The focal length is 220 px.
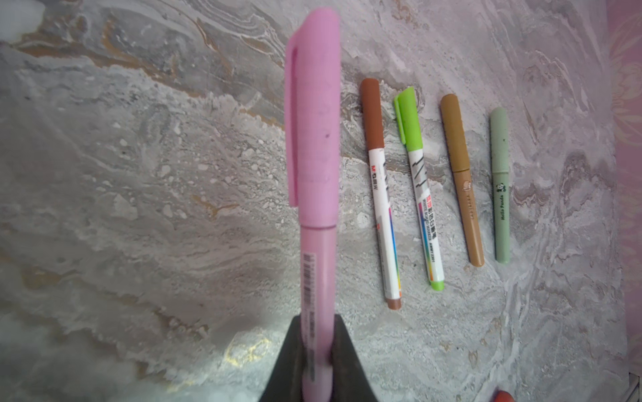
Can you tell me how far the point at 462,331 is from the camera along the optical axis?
19.3 centimetres

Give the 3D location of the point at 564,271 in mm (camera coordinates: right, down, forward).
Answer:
(319, 89, 291)

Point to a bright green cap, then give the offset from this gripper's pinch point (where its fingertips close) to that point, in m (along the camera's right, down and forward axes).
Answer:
(411, 122), offset (0.066, -0.100, 0.065)

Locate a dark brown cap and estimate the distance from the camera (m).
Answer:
(372, 114), 0.146 m

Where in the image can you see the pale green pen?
(500,185)

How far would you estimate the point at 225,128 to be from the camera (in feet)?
0.374

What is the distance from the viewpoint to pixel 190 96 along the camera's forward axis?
108 mm

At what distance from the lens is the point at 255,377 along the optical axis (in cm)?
11.6

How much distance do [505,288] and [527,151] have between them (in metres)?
0.148

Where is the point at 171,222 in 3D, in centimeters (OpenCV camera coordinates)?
(-6.7, 1.1, 10.3)

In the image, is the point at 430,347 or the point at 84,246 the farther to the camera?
the point at 430,347

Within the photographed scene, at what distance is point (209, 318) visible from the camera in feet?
0.354

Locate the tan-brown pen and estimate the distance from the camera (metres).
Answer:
(462,181), 0.186 metres

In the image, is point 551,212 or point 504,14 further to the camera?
point 551,212

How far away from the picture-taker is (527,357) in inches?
9.47

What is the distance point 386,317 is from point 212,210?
0.130 meters

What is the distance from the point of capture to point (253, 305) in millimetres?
117

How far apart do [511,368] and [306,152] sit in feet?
1.008

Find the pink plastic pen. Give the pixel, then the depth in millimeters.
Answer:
(318, 175), 65 millimeters

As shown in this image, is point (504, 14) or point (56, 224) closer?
point (56, 224)

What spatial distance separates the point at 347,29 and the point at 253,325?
17.8 centimetres

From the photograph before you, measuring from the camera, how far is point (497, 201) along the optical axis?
0.215m
